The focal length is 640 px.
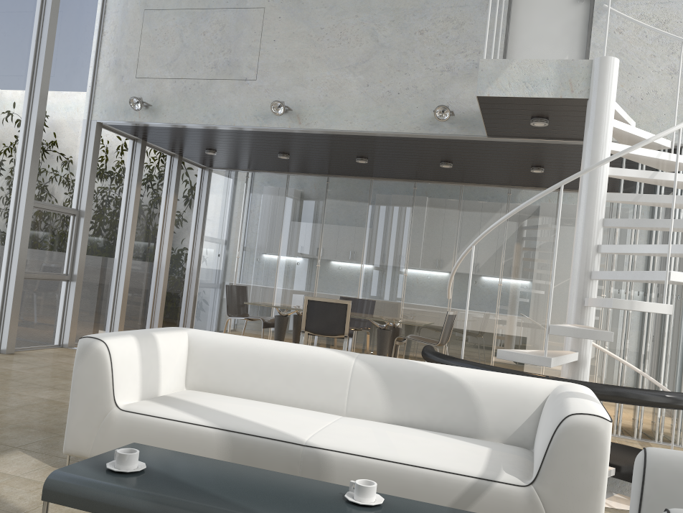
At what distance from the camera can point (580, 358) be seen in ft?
15.2

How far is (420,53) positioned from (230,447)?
4774 mm

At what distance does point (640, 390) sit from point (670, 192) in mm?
3076

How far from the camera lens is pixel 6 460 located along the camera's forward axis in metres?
3.34

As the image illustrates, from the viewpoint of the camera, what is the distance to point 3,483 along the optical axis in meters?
3.00

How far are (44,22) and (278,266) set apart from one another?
4549 millimetres

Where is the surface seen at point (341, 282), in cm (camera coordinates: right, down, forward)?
(1, 39, 944)

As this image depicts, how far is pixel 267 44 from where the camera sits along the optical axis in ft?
22.9

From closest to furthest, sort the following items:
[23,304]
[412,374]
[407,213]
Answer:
[412,374]
[23,304]
[407,213]

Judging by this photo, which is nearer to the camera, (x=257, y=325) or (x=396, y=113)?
(x=396, y=113)

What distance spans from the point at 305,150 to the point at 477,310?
325 centimetres

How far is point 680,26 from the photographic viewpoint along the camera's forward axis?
19.0 feet

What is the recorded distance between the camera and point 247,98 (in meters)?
7.02

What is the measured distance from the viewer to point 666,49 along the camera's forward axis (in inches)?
229

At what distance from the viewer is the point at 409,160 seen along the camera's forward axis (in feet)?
25.7

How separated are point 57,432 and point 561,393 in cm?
298

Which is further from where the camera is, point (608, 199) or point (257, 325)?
point (257, 325)

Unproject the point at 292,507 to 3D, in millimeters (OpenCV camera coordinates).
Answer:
(-156, 795, 2015)

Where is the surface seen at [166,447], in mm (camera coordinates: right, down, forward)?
(-850, 923, 3089)

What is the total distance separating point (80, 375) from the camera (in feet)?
10.7

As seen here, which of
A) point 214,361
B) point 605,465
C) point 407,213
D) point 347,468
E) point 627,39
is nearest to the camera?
point 605,465

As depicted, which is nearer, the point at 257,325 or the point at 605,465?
the point at 605,465

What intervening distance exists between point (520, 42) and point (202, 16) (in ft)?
11.6
